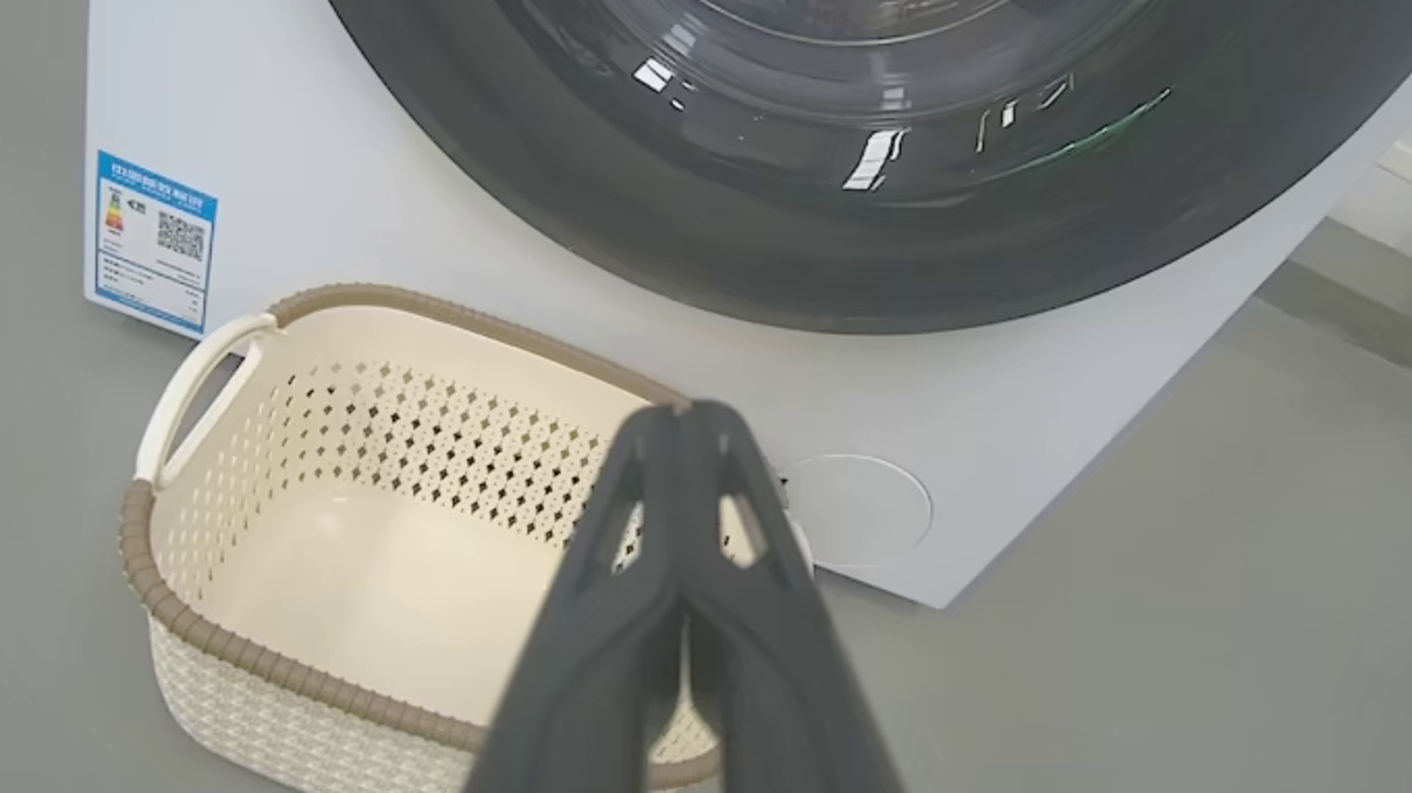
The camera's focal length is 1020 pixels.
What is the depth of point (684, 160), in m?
0.449
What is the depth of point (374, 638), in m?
0.529
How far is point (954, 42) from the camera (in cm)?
45.5
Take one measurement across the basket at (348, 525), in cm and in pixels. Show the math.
Physical size ≈ 23.1 cm
Endpoints: (223, 757), (465, 309)
Size in pixels = sqrt((465 - 223)^2 + (757 - 309)^2) = 509 px
